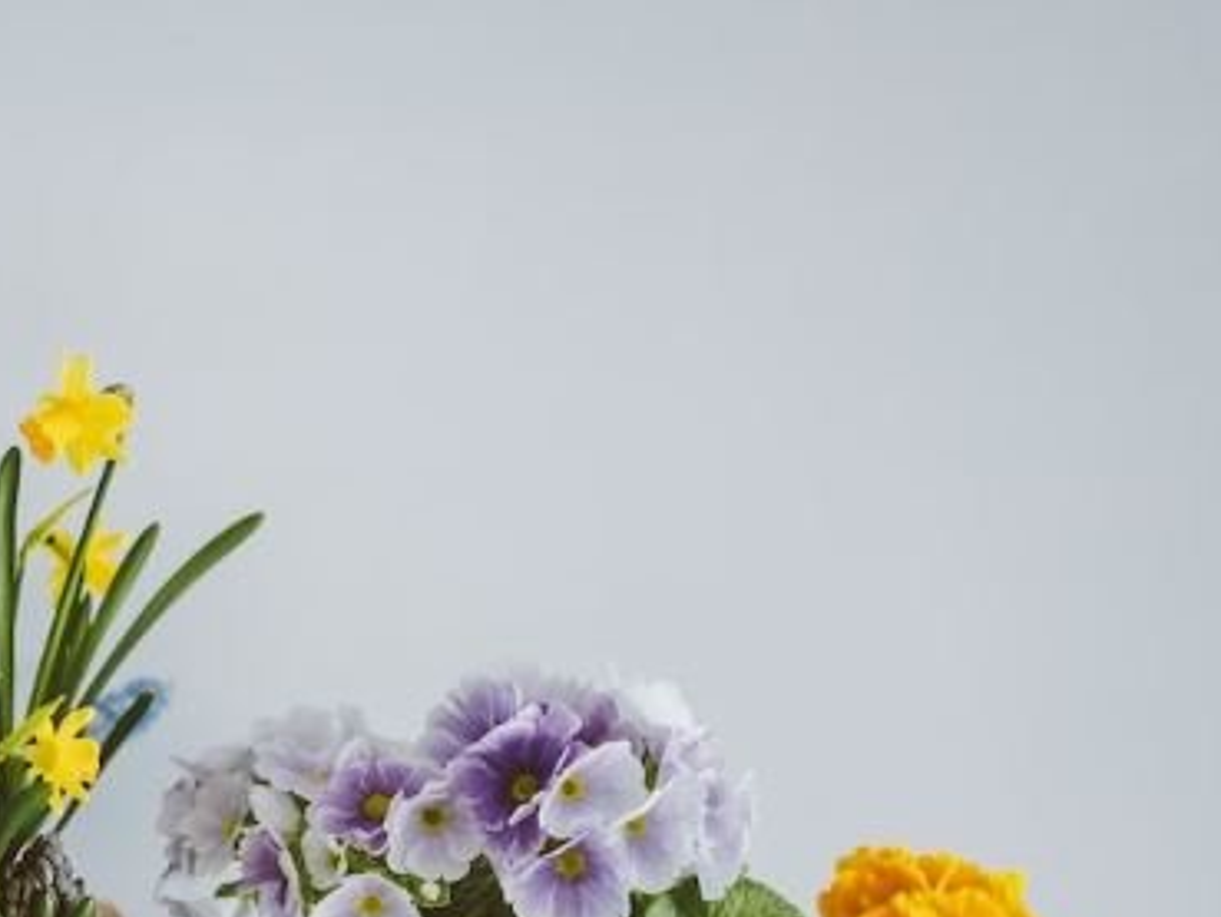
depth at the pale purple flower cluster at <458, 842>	1.27 meters
